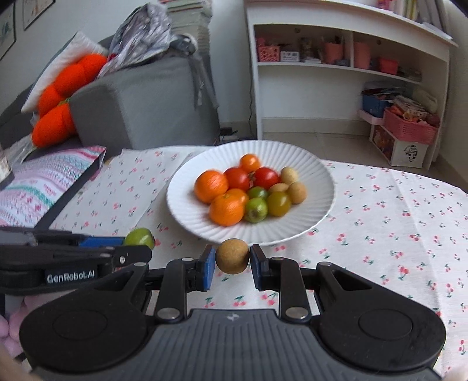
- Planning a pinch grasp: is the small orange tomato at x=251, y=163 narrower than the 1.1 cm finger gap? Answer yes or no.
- No.
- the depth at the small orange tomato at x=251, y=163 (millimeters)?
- I'd say 297 mm.
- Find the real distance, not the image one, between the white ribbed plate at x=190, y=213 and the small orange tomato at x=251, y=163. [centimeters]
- About 11.1 cm, straight-line.
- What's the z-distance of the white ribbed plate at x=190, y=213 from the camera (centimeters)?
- Roughly 24.7 cm from the viewpoint.
